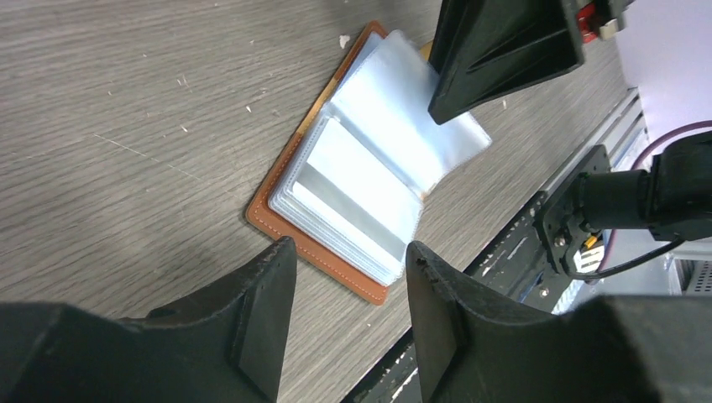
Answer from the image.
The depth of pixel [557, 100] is 407 millimetres.
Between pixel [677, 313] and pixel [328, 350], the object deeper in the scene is pixel [328, 350].
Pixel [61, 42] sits 143 millimetres from the camera.
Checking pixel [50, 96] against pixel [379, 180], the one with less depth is pixel [50, 96].
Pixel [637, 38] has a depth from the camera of 534 millimetres.
